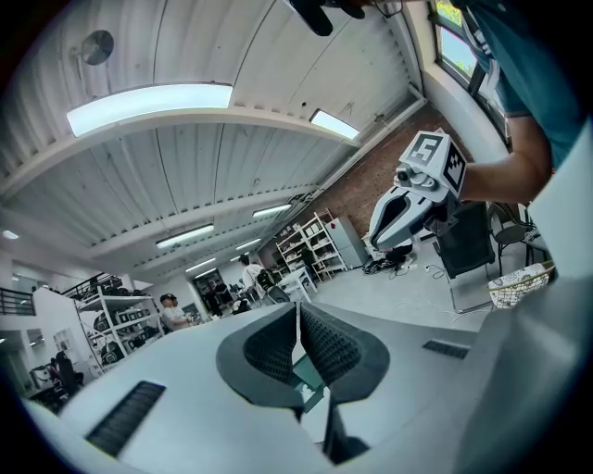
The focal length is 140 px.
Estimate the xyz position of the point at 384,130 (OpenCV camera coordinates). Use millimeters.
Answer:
(2416, -2923, 3048)

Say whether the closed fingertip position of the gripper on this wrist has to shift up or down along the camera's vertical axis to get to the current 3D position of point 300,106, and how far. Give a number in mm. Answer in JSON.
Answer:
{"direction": "up", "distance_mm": 2213}

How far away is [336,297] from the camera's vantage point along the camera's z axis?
3455 millimetres

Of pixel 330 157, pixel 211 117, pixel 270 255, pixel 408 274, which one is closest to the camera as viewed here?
pixel 211 117

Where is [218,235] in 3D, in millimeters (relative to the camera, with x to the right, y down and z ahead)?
(-3246, 50, 5232)

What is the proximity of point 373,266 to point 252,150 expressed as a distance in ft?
13.57

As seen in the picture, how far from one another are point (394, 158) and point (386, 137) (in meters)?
0.71

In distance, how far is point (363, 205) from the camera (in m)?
4.70

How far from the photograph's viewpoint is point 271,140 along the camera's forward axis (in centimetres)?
235.9

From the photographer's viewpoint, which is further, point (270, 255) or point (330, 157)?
point (270, 255)

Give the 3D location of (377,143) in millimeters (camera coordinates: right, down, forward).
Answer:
(2411, -2788, 3484)

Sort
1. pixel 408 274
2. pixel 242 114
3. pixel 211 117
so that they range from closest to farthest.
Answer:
pixel 211 117 → pixel 242 114 → pixel 408 274

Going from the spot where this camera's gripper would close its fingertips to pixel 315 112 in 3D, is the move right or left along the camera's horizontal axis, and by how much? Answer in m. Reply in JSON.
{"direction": "right", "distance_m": 0.250}

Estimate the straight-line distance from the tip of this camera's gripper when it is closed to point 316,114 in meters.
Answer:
2.47

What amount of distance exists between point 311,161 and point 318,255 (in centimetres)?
385.0

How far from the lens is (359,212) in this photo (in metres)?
4.87

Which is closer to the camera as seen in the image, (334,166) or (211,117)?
(211,117)

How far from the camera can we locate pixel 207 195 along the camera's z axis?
2.79m

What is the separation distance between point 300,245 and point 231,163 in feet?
15.98

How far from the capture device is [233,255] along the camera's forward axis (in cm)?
663.7

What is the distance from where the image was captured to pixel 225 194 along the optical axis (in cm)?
319.3

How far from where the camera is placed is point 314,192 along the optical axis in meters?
5.66

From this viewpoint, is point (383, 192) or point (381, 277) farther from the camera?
point (383, 192)

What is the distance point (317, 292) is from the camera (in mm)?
4535

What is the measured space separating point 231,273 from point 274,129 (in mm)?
6625

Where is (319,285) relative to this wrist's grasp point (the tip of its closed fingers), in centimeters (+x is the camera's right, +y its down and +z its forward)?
(78.5, 189.4, 498.5)

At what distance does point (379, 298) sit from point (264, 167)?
378.9cm
